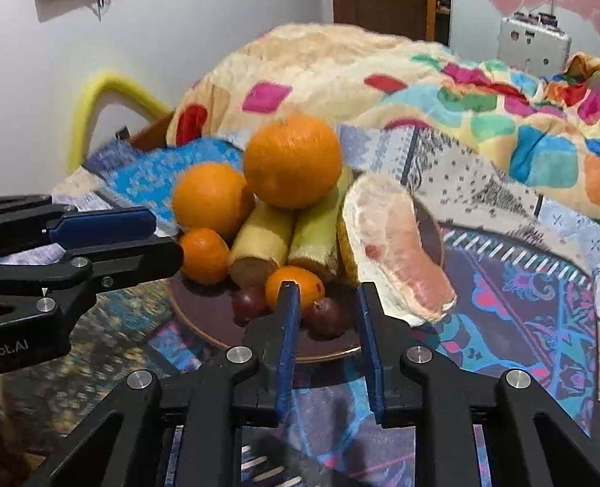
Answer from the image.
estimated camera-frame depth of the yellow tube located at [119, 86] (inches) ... 42.0
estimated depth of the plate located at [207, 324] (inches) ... 7.1
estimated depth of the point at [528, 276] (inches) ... 7.7
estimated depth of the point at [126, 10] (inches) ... 37.5
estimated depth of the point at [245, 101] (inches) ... 23.4
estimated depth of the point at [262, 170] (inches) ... 7.6
